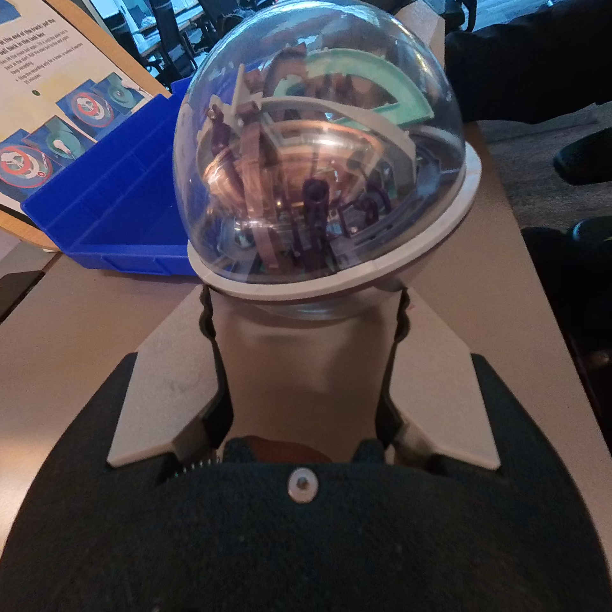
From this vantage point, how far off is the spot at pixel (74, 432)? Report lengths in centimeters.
It's 6.2 centimeters away.
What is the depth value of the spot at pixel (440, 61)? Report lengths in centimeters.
That's 15.0 centimeters.
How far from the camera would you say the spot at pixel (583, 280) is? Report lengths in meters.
Maybe 0.278 meters.
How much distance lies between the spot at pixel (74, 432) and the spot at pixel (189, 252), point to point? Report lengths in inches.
Straight line: 3.7 inches.
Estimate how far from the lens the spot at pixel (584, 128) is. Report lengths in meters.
Approximately 1.295 meters.
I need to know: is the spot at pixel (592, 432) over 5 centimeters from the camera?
yes
